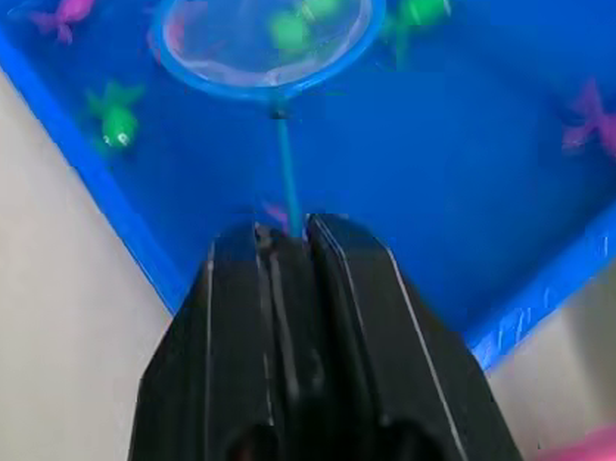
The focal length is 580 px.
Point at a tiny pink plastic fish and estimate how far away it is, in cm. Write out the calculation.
Position in the image: (75, 5)
Endpoints: (43, 31), (92, 6)
Apparent size = sqrt((92 - 43)^2 + (31 - 6)^2) = 55 px
Real size: about 2.9 cm
Depth = focal length * real size / apparent size = 580 * 2.9 / 55 = 30.6 cm
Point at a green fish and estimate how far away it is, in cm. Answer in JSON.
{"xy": [109, 108], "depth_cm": 27.3}
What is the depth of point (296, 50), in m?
0.19
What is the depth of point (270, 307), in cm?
6.7
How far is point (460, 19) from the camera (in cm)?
25.8
